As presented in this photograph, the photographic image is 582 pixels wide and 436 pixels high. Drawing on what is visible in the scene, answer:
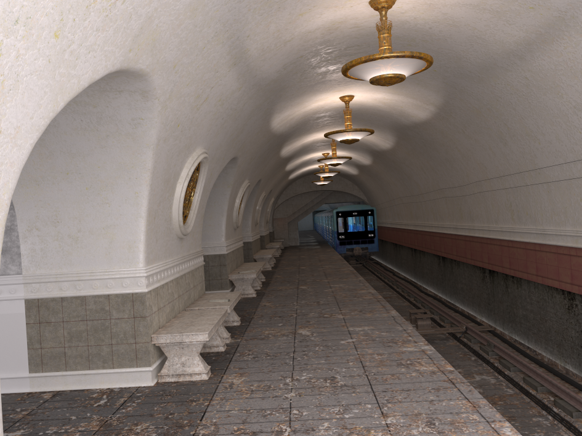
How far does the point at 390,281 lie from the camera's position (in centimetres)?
2072

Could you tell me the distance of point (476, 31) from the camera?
262 inches

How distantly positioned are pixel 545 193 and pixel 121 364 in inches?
266

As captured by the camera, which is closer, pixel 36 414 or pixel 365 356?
pixel 36 414

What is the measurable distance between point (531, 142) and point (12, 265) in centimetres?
730

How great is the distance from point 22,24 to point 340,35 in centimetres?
511

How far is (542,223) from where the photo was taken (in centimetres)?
893

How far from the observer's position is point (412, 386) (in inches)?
202

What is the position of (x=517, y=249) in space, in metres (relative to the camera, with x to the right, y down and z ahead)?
(4.17, 0.59, 10.10)

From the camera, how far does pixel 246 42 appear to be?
5.70 metres

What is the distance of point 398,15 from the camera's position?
21.6 feet

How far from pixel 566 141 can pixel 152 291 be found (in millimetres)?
5732

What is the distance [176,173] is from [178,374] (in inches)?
91.4

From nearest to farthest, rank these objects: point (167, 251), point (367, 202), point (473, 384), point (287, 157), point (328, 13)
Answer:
point (328, 13)
point (167, 251)
point (473, 384)
point (287, 157)
point (367, 202)

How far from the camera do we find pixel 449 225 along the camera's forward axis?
1453cm

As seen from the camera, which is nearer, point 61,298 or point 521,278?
point 61,298

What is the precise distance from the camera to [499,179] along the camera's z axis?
33.8ft

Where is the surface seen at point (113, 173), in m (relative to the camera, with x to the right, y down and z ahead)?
(-1.79, -0.45, 5.46)

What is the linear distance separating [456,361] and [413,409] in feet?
19.1

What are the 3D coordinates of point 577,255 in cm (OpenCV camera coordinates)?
(412, 54, 791)

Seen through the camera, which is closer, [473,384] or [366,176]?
[473,384]

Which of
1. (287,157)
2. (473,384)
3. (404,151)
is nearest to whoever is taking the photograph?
(473,384)

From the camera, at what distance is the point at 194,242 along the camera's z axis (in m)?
8.31
